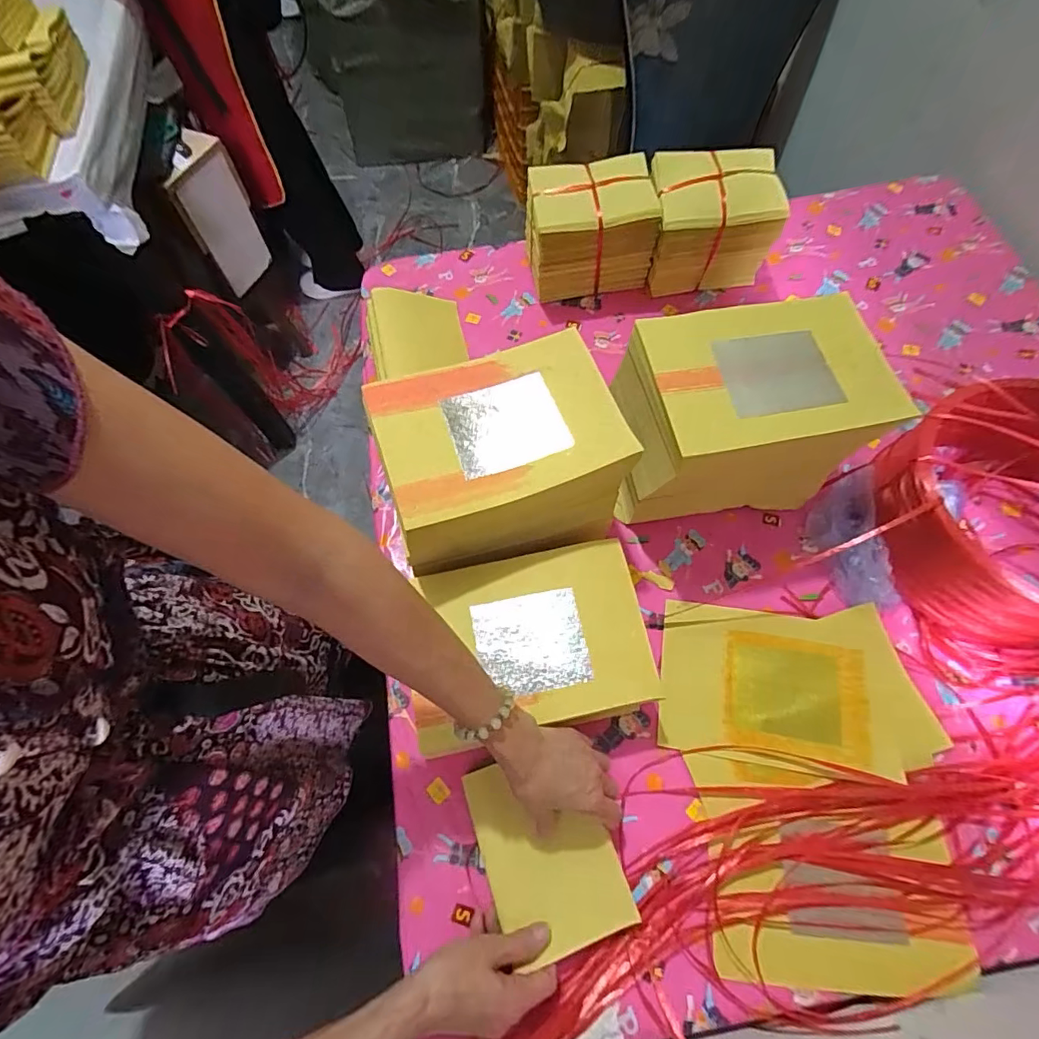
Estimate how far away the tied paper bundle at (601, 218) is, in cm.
74.7
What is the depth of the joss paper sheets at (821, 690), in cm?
54.7
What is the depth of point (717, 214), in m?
0.684
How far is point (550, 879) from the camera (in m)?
0.475
